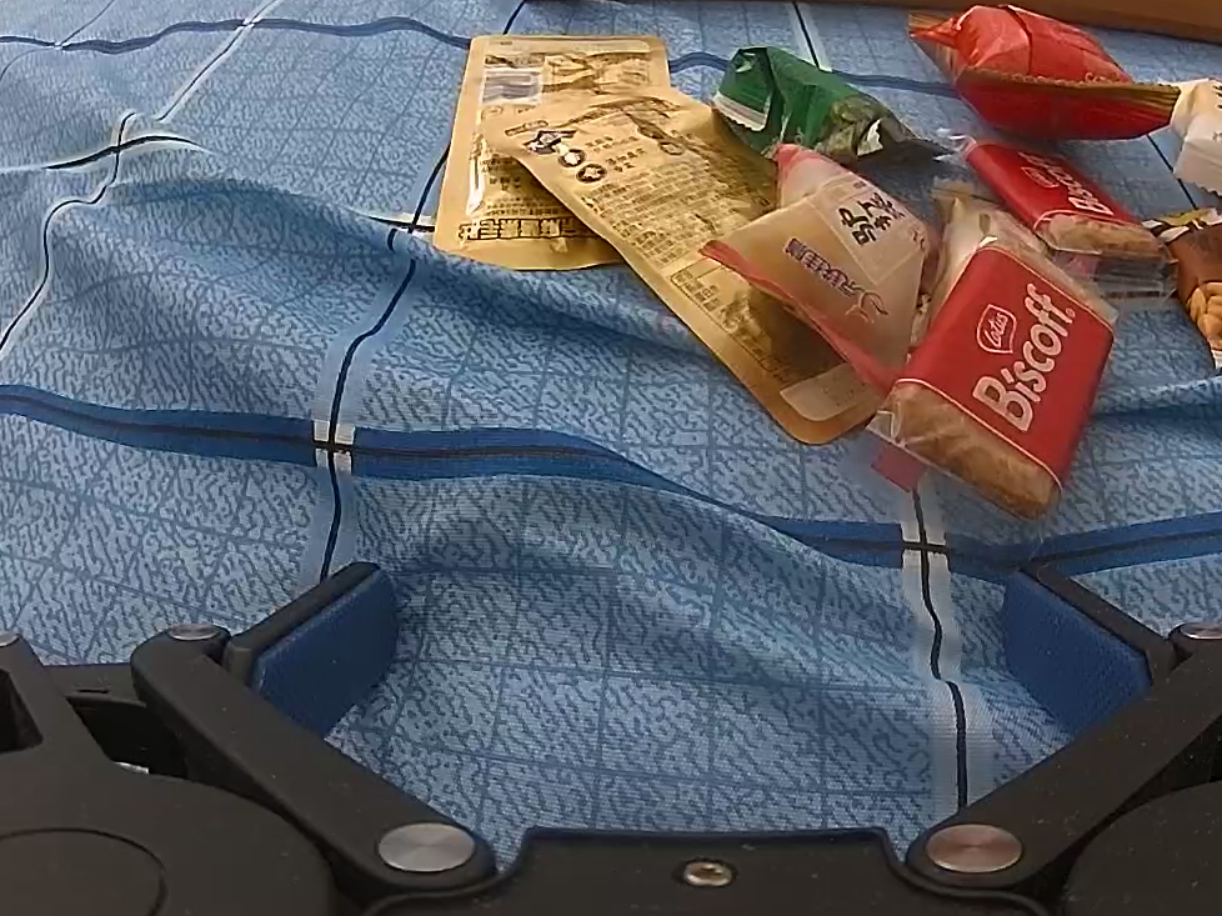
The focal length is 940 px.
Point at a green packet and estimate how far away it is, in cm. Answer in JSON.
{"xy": [800, 103], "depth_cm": 23.6}
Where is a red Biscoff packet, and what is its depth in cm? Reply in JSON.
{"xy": [1012, 378], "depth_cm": 16.8}
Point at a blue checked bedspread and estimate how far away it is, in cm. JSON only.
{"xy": [88, 265], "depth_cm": 18.9}
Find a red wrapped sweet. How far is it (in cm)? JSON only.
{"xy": [1037, 71], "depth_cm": 24.1}
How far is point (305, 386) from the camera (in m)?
0.165
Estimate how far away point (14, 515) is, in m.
0.146
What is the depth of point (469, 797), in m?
0.123
